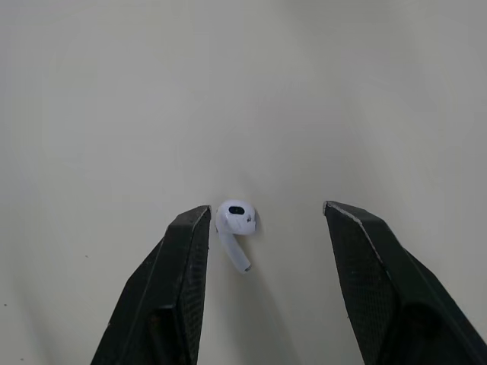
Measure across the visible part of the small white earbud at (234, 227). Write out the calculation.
Actual size ≈ 2.3 cm
Edges: (230, 258), (239, 200)
Size in the image = √((239 − 230)² + (258 − 200)²) = 59 px
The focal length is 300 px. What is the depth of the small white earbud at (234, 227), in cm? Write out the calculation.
Depth = focal length × actual size / size in the image = 300 × 2.3 / 59 = 11.7 cm
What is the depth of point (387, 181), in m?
0.127
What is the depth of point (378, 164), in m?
0.127
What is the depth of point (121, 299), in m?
0.063
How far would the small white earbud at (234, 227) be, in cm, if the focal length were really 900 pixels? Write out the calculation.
Depth = focal length × actual size / size in the image = 900 × 2.3 / 59 = 35.1 cm
